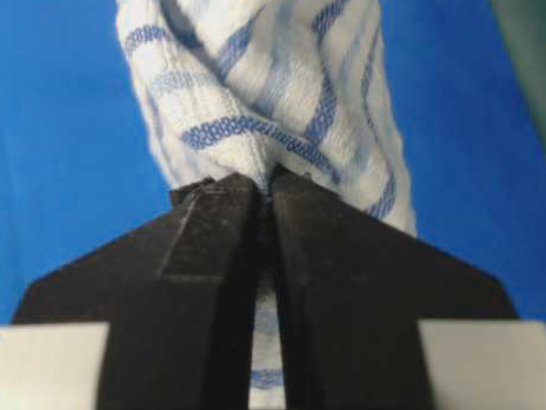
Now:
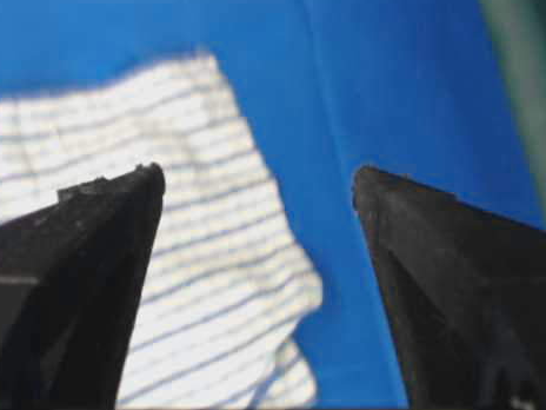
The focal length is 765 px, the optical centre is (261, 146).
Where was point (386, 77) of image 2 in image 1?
[420, 147]
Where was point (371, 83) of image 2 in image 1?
[406, 153]
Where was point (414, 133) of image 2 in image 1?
[450, 198]
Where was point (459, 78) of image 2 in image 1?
[490, 144]
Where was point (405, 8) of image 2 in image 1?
[434, 83]
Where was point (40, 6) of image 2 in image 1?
[104, 101]
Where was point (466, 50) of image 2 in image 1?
[495, 117]
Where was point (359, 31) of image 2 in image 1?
[392, 106]
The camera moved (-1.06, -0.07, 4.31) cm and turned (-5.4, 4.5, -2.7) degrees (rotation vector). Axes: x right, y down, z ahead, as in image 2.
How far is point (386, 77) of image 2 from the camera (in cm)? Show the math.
In image 1: (420, 147)
Lens distortion: small
Without the rotation = (420, 147) rotated by (5.4, -4.5, 2.7) degrees = (360, 81)
Disparity in x = 360 − 386 = -26 px
Pixels from centre = 360 − 261 = 99 px
Depth = (focal length × move right − pixels from centre × move ahead) ÷ disparity = (765 × (-1.06) − 99 × 4.31) ÷ (-26) = (-810.9 − 426.69) ÷ (-26) = -1237.59 ÷ (-26) = 47.6 cm
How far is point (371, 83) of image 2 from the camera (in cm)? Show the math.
In image 1: (406, 153)
Lens distortion: small
Without the rotation = (406, 153) rotated by (5.4, -4.5, 2.7) degrees = (346, 86)
Disparity in x = 346 − 371 = -25 px
Pixels from centre = 346 − 261 = 85 px
Depth = (focal length × move right − pixels from centre × move ahead) ÷ disparity = (765 × (-1.06) − 85 × 4.31) ÷ (-25) = (-810.9 − 366.35) ÷ (-25) = -1177.25 ÷ (-25) = 47.1 cm
